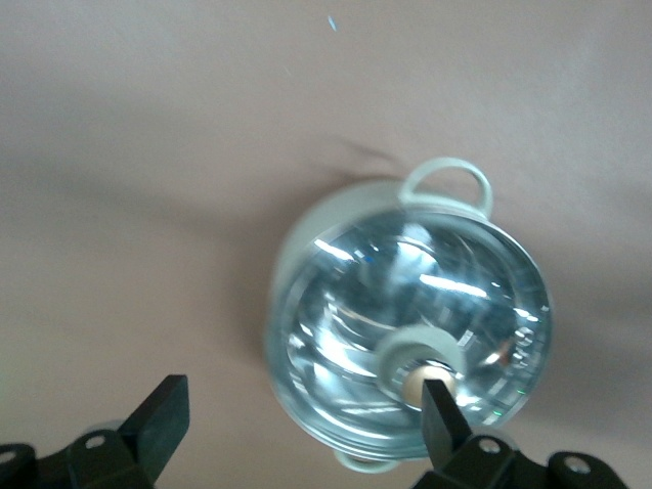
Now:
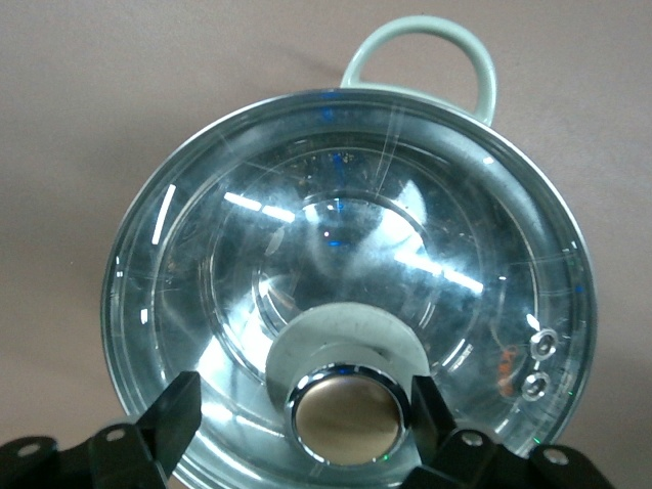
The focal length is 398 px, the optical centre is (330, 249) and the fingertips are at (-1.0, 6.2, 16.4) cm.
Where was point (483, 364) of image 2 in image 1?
[485, 348]
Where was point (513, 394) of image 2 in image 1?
[506, 364]
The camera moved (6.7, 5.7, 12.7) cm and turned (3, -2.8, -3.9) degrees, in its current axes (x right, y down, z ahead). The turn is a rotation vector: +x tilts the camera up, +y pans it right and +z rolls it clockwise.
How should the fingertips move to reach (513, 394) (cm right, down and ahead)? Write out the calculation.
Match in image 1: (506, 364)
Lens distortion: small, but there's too little parallax to triangulate reliably
Depth by eye ≈ 20.7 cm
Right of the camera = (x − centre x) × depth / focal length = (513 − 330) × 20.7 / 398 = 9.5 cm
Down from the camera = (y − centre y) × depth / focal length = (394 − 249) × 20.7 / 398 = 7.5 cm
Offset = (right, down, depth) − fingertips = (9.5, 7.5, 20.7) − (-1.0, 6.2, 16.4) = (10.5, 1.3, 4.3) cm
Between the fingers? no
